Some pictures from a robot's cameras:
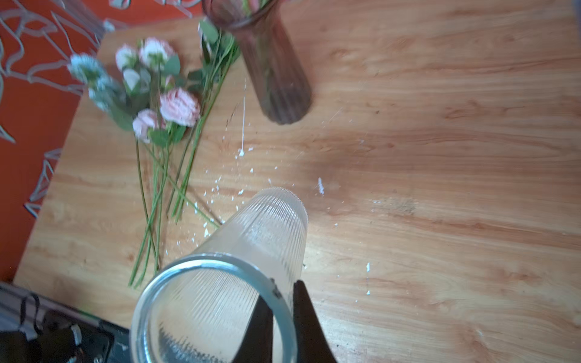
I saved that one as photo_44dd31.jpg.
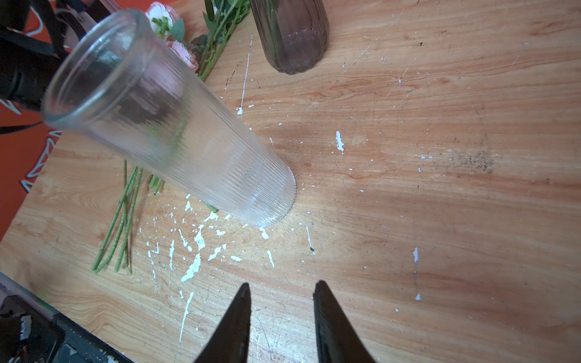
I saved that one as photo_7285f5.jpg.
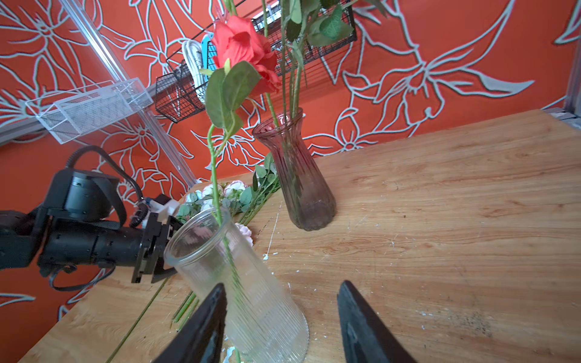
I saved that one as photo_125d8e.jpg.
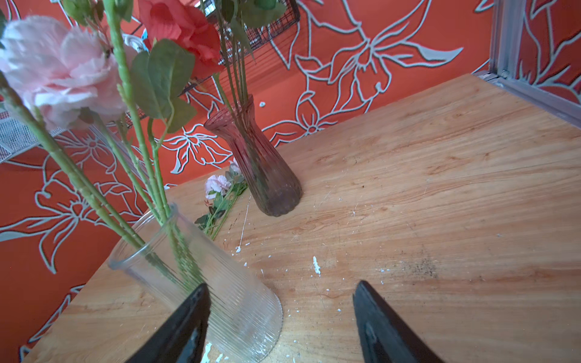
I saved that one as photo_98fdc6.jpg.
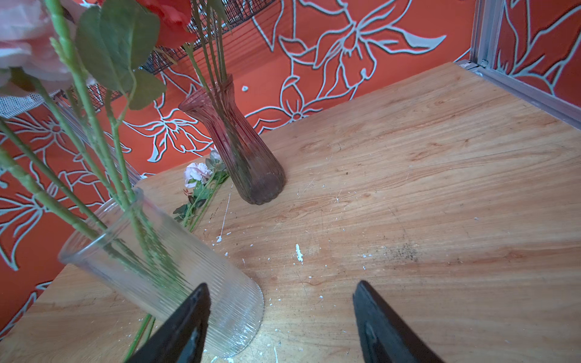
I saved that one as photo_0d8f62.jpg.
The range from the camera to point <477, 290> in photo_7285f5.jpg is 17.0 cm.
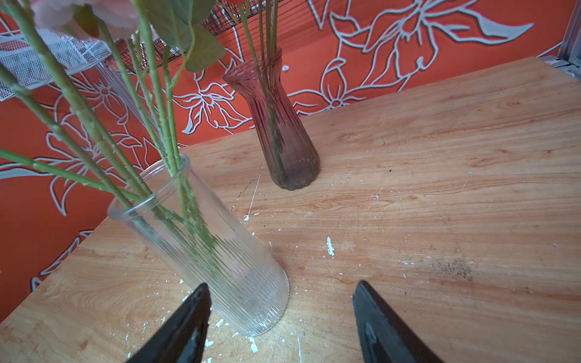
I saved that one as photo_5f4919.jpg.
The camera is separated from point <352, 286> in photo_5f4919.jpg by 23.9 cm.
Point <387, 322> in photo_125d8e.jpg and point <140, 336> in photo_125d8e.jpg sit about 43.3 cm from each other.
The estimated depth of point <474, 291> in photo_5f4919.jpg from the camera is 19.5 cm.
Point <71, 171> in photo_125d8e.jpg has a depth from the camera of 27.8 cm.
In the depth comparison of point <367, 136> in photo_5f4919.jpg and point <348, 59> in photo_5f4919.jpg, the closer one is point <367, 136> in photo_5f4919.jpg.
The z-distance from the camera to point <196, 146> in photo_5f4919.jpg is 81.2 cm.
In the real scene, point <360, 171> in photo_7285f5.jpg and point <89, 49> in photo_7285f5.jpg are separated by 24.2 cm, point to point.
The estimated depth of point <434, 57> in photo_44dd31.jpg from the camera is 36.5 cm.
